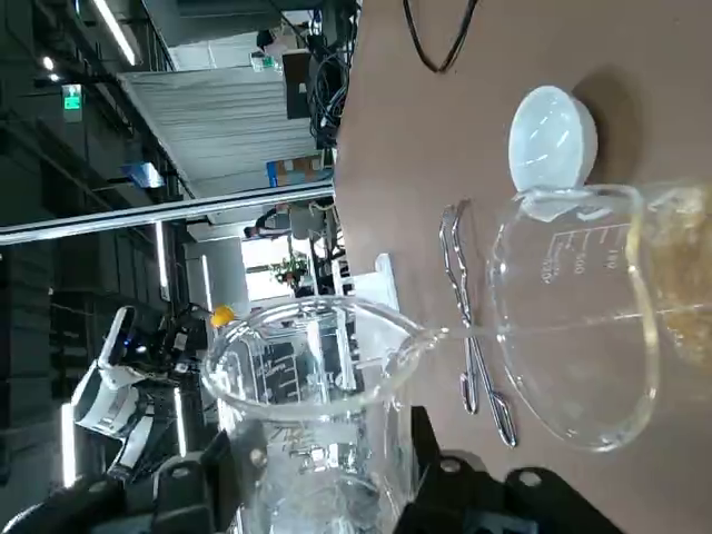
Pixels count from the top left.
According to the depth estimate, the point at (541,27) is 26 centimeters from the camera.
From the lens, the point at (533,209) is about 14 centimeters away.
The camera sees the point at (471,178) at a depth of 39 centimeters.
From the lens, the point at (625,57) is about 21 centimeters away.
